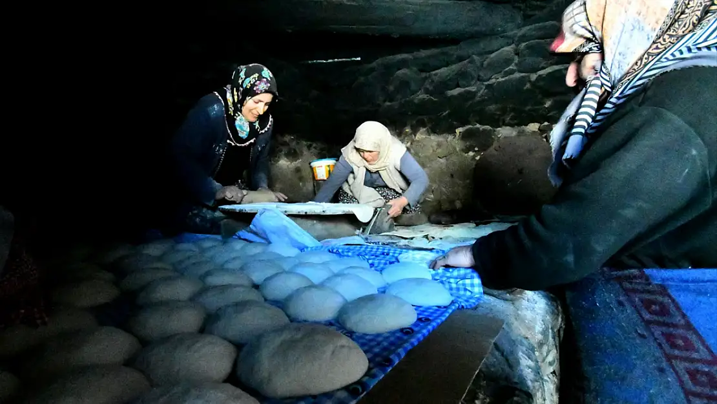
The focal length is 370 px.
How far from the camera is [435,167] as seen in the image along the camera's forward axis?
3775 millimetres

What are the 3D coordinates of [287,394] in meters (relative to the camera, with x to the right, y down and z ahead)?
(-0.14, 0.37, 0.72)

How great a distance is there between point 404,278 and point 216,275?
633 mm

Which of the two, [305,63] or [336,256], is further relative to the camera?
[305,63]

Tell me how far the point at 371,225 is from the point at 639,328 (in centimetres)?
147

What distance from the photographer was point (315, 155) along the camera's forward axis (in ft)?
12.2

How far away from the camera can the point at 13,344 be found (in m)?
0.83

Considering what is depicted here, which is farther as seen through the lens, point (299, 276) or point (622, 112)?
point (299, 276)

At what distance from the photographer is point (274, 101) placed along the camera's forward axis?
261 centimetres

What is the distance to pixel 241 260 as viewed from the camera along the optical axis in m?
1.45

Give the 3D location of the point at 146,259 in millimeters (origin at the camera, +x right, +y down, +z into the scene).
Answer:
(-814, 221, 1426)

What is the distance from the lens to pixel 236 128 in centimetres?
247

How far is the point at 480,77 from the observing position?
3.42 m

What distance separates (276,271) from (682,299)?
3.67 feet

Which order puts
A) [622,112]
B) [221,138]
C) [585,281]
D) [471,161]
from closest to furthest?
[622,112]
[585,281]
[221,138]
[471,161]

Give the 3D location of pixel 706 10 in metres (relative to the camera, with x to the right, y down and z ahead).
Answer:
(0.72, -0.40, 0.77)

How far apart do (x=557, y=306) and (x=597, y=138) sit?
1.96 ft

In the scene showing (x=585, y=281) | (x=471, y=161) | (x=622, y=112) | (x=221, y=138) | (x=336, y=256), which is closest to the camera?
(x=622, y=112)

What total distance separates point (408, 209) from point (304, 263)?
1.81m

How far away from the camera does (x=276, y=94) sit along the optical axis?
243cm

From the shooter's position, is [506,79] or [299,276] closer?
[299,276]

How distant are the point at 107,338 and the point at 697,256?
1.33 m

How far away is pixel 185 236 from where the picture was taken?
2.07 m
